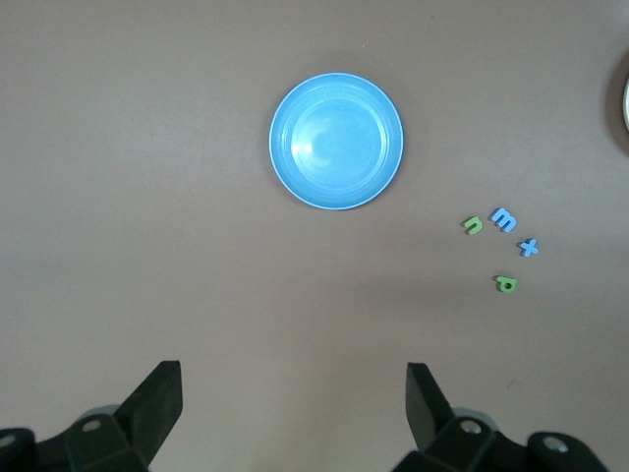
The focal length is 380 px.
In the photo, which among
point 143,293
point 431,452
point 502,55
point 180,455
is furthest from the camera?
point 180,455

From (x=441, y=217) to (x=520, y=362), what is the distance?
281 mm

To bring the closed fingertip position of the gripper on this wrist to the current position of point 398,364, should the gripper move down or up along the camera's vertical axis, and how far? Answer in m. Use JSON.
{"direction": "down", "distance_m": 0.145}

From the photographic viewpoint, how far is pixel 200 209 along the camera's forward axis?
60.6 cm

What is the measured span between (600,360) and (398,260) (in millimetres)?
383

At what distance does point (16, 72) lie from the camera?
58.0 cm

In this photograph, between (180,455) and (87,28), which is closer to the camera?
(87,28)

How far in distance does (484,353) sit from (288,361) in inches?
12.87

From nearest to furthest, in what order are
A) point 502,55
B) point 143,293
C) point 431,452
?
1. point 431,452
2. point 502,55
3. point 143,293

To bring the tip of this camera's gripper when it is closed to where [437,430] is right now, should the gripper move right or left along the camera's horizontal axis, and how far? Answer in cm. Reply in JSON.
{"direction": "right", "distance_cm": 4.6}

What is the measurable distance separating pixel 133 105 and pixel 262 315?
387 millimetres

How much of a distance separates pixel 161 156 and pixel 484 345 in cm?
60.6

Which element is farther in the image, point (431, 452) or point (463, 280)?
point (463, 280)

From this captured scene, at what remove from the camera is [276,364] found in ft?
2.099

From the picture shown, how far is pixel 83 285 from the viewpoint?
626 mm

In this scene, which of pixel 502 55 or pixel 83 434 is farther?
pixel 502 55

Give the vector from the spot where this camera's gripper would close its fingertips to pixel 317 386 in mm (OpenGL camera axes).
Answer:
(11, -186, -480)

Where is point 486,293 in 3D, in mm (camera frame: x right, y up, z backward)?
(275, -87, -619)

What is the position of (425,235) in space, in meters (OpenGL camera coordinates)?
(0.171, 0.008, -0.607)

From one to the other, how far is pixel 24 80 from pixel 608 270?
38.18 inches

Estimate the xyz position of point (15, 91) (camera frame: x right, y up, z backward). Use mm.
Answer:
(-467, 229, -584)

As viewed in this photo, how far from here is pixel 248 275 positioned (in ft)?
2.034

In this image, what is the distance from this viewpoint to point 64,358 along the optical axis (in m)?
0.645

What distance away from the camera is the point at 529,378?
0.637 metres

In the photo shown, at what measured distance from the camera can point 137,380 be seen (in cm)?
64.8

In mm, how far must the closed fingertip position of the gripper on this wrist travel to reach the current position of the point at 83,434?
82

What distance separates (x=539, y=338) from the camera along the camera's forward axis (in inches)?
24.71
